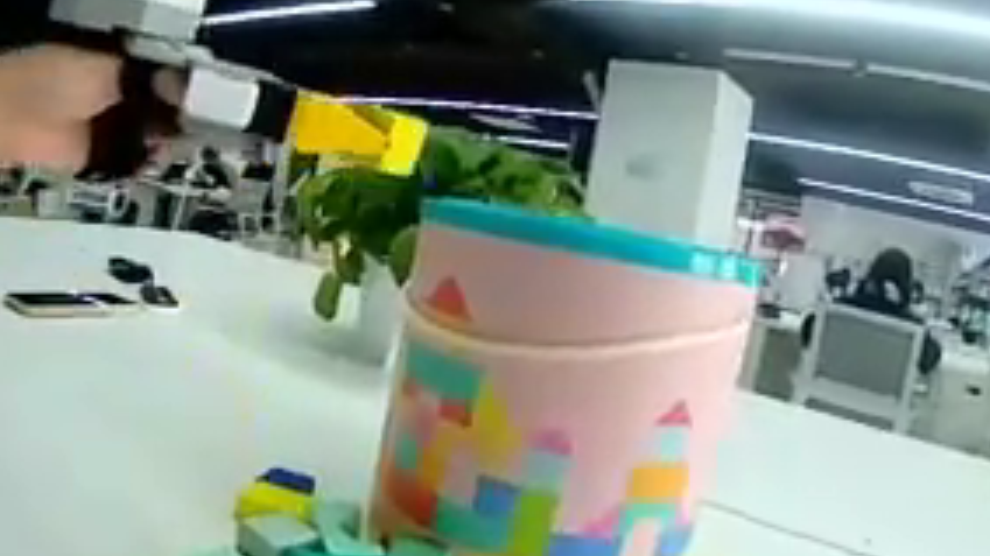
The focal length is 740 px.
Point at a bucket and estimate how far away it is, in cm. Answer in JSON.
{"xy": [568, 375], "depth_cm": 33.1}
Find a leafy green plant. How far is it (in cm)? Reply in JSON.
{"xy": [358, 211], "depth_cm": 80.9}
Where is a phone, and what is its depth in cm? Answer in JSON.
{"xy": [40, 305], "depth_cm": 78.9}
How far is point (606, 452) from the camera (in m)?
0.33
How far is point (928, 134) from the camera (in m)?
4.87
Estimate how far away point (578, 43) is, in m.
5.33
